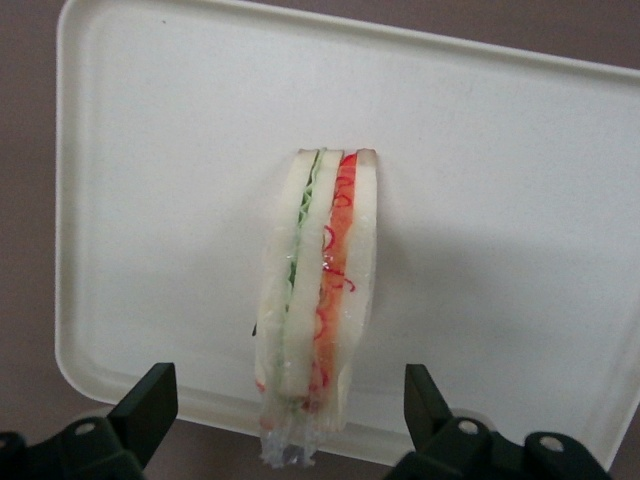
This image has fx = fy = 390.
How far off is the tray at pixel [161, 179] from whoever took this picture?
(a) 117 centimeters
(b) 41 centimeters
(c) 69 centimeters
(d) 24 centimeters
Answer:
d
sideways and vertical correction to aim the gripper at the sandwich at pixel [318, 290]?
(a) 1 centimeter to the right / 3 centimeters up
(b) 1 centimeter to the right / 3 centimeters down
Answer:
a
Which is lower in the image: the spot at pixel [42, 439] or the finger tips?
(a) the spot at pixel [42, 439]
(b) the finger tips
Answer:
a
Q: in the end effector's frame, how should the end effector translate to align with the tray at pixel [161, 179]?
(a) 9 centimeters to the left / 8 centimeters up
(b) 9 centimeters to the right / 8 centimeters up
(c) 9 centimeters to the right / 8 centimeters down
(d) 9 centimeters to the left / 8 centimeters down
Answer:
a
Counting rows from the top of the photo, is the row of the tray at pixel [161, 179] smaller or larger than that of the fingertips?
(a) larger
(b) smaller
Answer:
b
